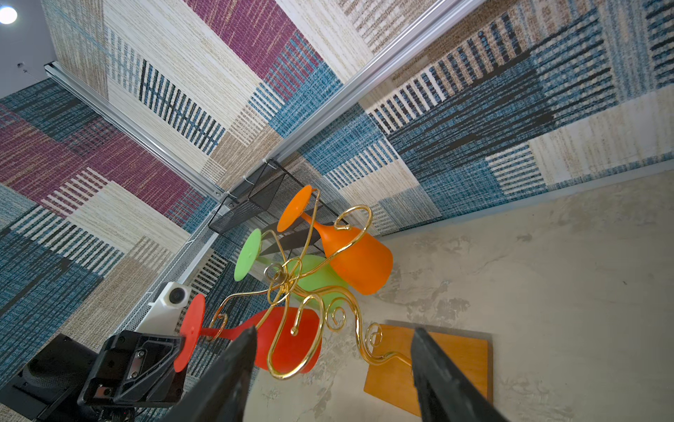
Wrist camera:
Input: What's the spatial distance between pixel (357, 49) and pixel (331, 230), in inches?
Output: 11.6
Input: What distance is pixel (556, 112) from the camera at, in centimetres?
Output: 38.3
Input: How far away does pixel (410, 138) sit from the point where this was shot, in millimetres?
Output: 500
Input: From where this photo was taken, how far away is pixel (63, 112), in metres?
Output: 0.666
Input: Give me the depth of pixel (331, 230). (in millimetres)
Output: 355
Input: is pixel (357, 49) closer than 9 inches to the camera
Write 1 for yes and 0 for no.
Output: 0
